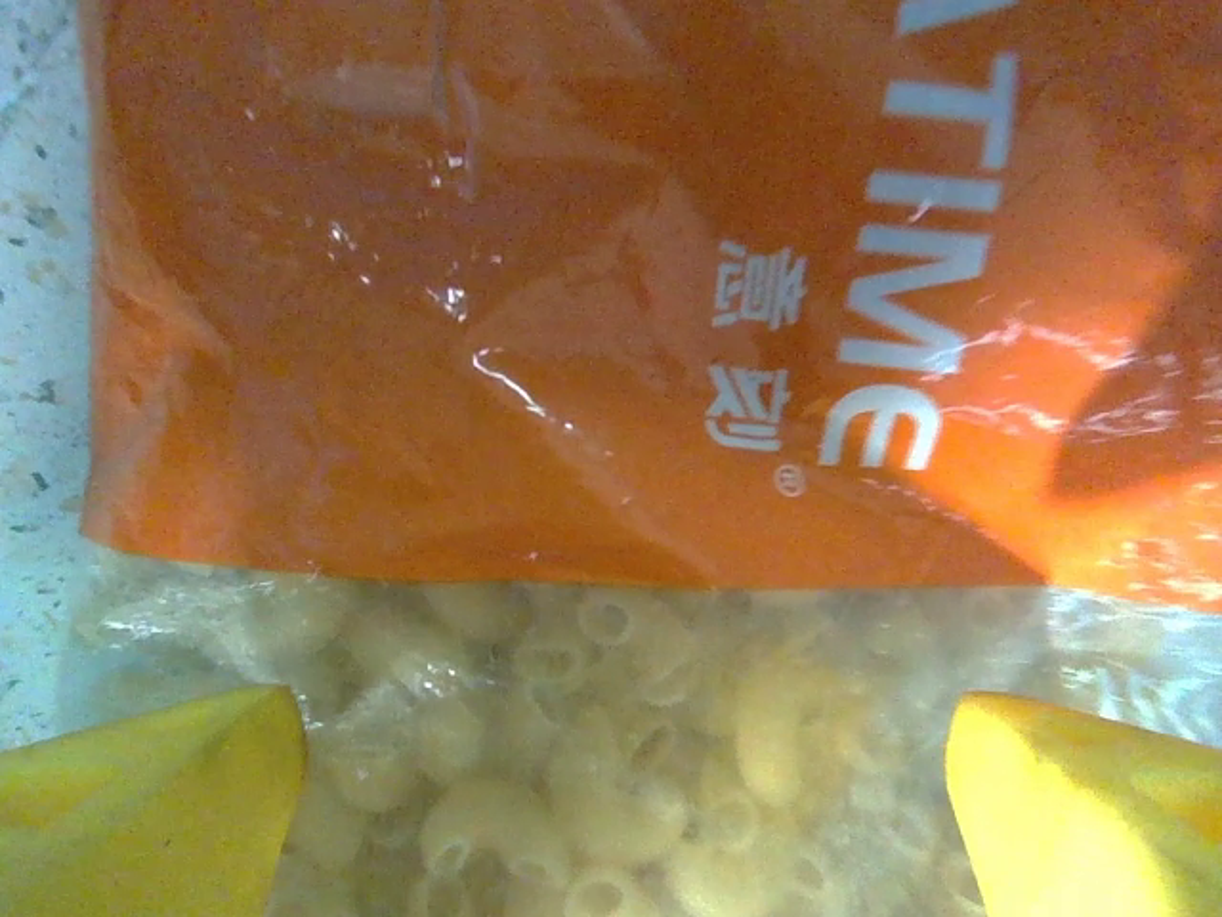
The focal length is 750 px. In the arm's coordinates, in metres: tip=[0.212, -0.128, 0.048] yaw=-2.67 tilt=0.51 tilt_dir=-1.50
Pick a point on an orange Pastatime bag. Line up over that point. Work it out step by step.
Orange Pastatime bag: pixel (774, 295)
Going straight down, the gripper lands at: (610, 712)
Offset right in the image ≈ 0.019 m
Offset up in the image ≈ 0.054 m
Image right, in the arm's axes = (cos(yaw), sin(yaw)) = (cos(-2.67), sin(-2.67)) = (-0.891, -0.454)
Image up, in the arm's axes = (-sin(yaw), cos(yaw)) = (0.454, -0.891)
Move = offset right × image right + offset up × image up = 0.019 × (-0.891, -0.454) + 0.054 × (0.454, -0.891) = (0.008, -0.057) m
Goal = tip + move = (0.212, -0.128) + (0.008, -0.057) = (0.220, -0.185) m
Distance to move = √(0.008² + (-0.057)²) = 0.058 m
Lined up before the move (within 0.02 m)? 0.058 ≥ 0.02, so no
